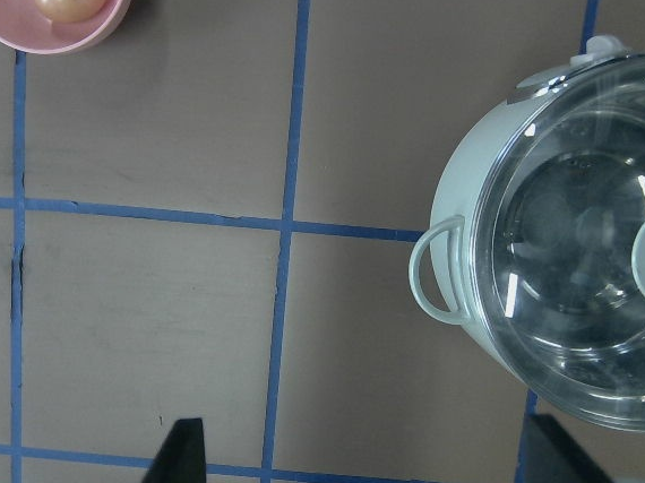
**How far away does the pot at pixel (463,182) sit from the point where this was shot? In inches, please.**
Close to 14.4 in.

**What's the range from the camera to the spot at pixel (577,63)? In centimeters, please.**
About 35.3 cm.

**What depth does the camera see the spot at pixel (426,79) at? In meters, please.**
Approximately 0.453 m.

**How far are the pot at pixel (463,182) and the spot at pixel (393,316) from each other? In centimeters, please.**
Roughly 16.2 cm.

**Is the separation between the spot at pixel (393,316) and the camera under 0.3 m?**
no

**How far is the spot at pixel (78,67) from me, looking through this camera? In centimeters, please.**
Around 45.3 cm.

